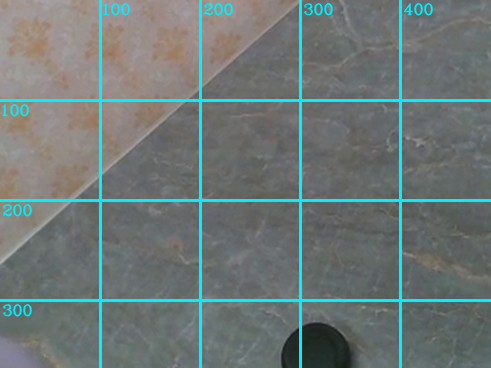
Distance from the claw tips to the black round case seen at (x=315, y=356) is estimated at 34.9 cm.
